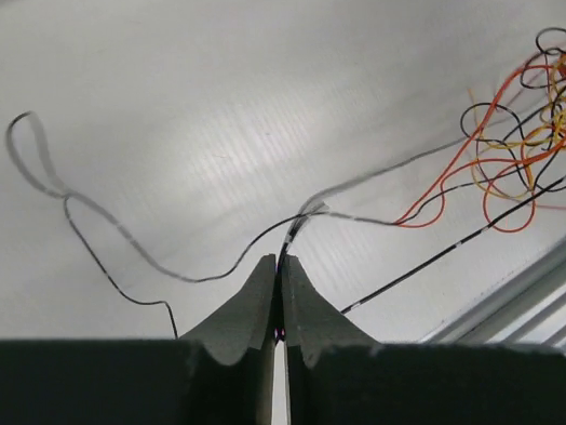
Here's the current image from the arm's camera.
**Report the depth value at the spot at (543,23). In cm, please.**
About 36.8cm.

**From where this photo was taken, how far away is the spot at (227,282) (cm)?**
About 30.5cm.

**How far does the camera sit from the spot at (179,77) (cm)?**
About 28.5cm.

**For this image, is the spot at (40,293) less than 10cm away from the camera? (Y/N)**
N.

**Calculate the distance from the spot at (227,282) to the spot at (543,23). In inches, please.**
About 13.8in.

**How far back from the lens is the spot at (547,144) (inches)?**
About 15.0in.

